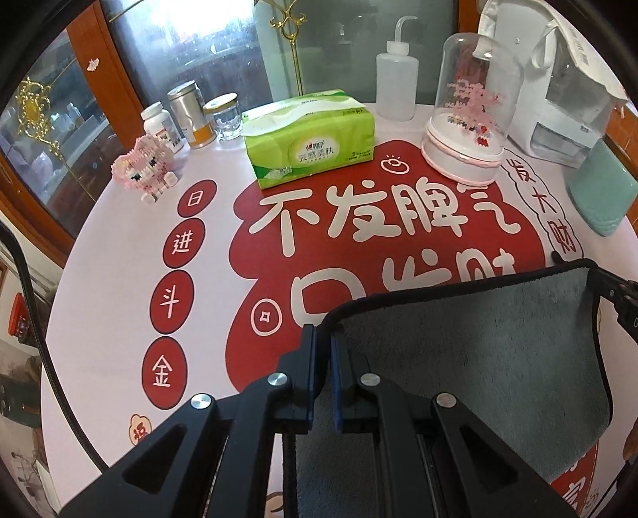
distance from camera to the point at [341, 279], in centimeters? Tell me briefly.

The point at [341, 279] appears at a camera distance of 19.3 cm.

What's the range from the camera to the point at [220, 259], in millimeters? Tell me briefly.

The estimated depth of the point at [220, 259] from the camera is 216 mm.

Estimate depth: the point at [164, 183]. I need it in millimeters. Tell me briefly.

Seen from the camera, the point at [164, 183] lies at a depth of 284 mm.

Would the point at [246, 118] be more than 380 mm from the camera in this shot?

nope

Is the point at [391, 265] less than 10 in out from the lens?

yep

